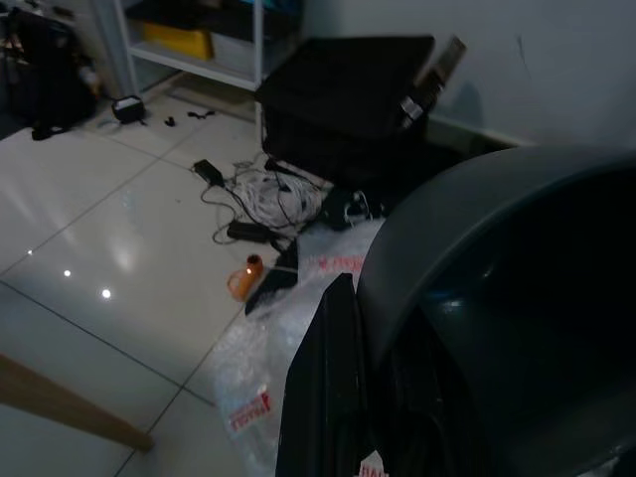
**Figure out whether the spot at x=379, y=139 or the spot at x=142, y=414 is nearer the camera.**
the spot at x=142, y=414

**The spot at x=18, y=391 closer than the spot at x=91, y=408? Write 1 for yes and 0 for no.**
1

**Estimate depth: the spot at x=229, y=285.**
~969 mm

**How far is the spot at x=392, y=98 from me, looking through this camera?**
~1038 mm

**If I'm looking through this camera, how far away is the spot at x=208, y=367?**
~837 mm

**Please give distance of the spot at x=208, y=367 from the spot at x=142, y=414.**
~146 mm

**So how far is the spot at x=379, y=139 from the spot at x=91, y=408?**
~791 mm

